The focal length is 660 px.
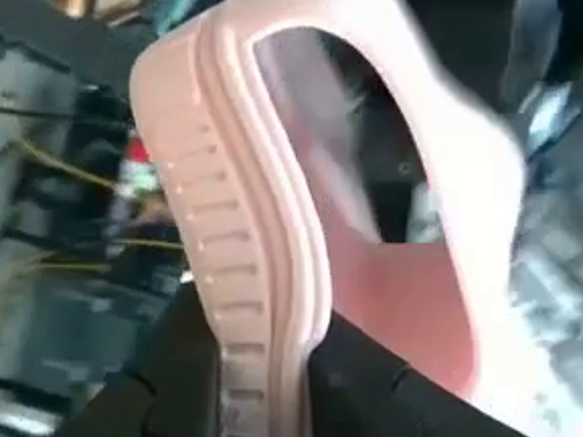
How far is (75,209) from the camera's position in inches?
178.58

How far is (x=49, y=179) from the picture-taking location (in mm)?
4480

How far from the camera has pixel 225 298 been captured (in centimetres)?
8.9

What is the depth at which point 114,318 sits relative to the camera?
4.699 metres

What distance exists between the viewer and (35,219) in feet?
14.832

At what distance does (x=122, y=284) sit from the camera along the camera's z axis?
4674mm

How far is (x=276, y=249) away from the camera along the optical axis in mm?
89

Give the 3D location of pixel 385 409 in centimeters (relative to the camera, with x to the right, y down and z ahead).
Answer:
(0.9, 2.0, 7.1)

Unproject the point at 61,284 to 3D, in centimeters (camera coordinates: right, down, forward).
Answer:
(-166.3, 47.6, 460.9)

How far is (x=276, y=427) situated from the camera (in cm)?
8.6

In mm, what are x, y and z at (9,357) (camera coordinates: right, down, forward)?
(-2036, 1004, 4551)

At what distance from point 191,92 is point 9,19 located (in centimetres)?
41.9

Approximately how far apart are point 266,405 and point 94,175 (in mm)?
4630

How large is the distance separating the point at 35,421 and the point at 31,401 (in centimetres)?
30.3

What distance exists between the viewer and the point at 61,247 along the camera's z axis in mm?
4572
